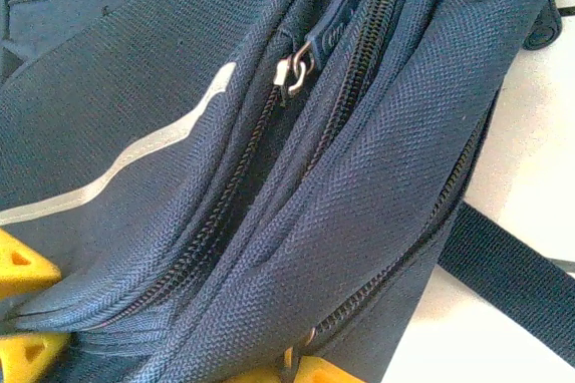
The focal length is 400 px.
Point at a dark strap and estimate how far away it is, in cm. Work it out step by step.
Pixel: (554, 307)
Endpoints: (513, 319), (554, 264)
Apparent span = √((554 − 513)² + (319 − 264)²) = 69 px
Real span ≈ 2.3 cm
Depth = focal length × real span ÷ apparent span = 400 × 2.3 ÷ 69 = 13.3 cm
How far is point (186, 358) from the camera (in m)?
0.072
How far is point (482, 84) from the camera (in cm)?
7.7
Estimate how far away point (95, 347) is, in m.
0.117
